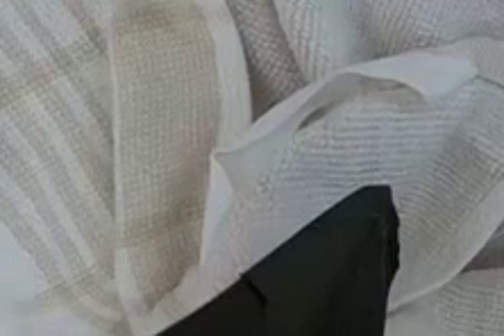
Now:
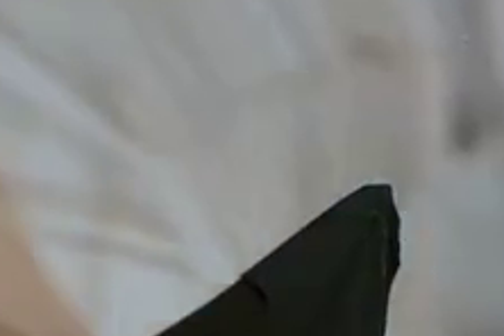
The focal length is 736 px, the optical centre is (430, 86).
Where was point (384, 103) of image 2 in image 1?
[173, 70]
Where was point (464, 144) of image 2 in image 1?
[262, 105]
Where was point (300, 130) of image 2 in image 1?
[87, 108]
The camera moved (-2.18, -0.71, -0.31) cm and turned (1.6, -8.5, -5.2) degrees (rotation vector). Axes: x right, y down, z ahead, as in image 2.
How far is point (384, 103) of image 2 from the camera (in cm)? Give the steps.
Same point in image 1: (173, 70)
Lens distortion: small
Corrected for the turn = (173, 70) rotated by (-1.6, 8.5, 5.2) degrees = (292, 73)
Shift in x = 292 - 384 = -92 px
Pixels from centre = 292 - 430 = -138 px
Depth = (focal length * move right - pixels from centre * move ahead) / shift = (736 * (-2.18) - (-138) * (-0.31)) / (-92) = (-1604.48 - 42.78) / (-92) = -1647.26 / (-92) = 17.9 cm
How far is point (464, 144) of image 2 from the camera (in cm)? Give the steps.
Same point in image 1: (262, 105)
Lens distortion: small
Corrected for the turn = (262, 105) rotated by (-1.6, 8.5, 5.2) degrees = (372, 115)
Shift in x = 372 - 464 = -92 px
Pixels from centre = 372 - 430 = -58 px
Depth = (focal length * move right - pixels from centre * move ahead) / shift = (736 * (-2.18) - (-58) * (-0.31)) / (-92) = (-1604.48 - 17.98) / (-92) = -1622.46 / (-92) = 17.6 cm
